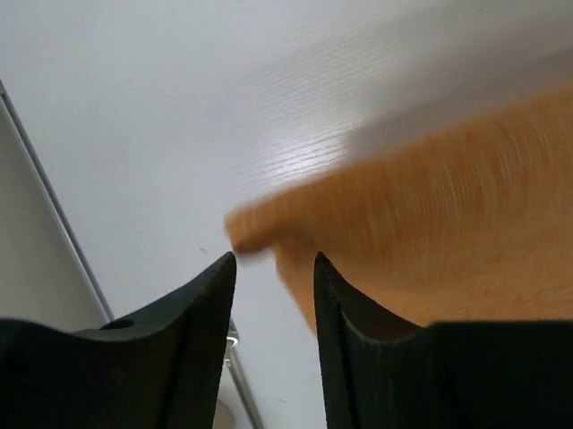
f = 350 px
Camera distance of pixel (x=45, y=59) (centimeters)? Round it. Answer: 31
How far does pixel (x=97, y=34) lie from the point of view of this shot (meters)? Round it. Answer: 0.28
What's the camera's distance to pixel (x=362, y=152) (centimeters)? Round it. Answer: 24
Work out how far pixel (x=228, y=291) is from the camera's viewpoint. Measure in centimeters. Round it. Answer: 13
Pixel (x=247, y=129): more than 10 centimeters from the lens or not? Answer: Yes.
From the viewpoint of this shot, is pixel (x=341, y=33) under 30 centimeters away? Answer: Yes.
